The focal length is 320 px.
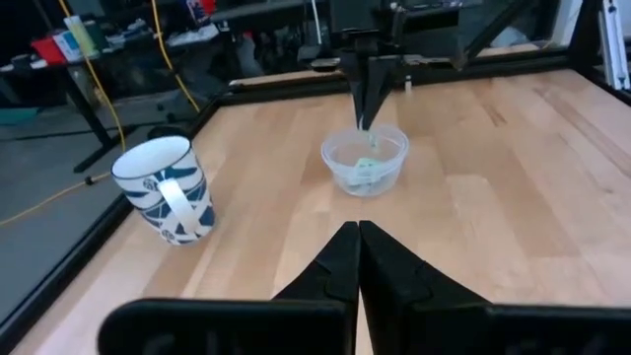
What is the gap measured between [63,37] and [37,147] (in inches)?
69.82

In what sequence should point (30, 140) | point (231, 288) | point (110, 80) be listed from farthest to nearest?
point (30, 140)
point (110, 80)
point (231, 288)

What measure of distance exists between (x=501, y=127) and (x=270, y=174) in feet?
1.144

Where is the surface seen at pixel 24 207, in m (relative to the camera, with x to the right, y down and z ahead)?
(-2.087, 0.190, 2.238)

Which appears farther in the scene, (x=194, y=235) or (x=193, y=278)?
(x=194, y=235)

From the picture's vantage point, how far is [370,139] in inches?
16.99

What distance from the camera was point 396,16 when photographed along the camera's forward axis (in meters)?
0.327

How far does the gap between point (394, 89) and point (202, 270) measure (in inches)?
19.97

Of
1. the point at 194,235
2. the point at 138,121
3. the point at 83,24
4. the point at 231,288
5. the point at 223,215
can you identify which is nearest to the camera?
the point at 231,288

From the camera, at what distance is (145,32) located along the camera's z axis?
2.061 m

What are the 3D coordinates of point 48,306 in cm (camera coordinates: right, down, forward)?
(-28.2, 13.1, 33.1)

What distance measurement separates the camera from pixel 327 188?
0.422 metres

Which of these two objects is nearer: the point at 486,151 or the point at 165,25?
the point at 486,151

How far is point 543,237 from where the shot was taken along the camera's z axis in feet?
1.000

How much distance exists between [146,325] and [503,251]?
13.01 inches

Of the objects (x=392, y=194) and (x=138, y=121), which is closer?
(x=392, y=194)

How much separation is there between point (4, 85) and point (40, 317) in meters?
4.809

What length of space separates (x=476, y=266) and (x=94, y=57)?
238.5 cm

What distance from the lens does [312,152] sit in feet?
1.646

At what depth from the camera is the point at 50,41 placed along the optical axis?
76.61 inches

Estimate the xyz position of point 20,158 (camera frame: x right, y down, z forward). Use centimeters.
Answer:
(-278.8, -21.1, 295.1)

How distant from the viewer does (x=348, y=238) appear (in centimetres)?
8.9

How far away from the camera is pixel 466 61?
0.612 metres
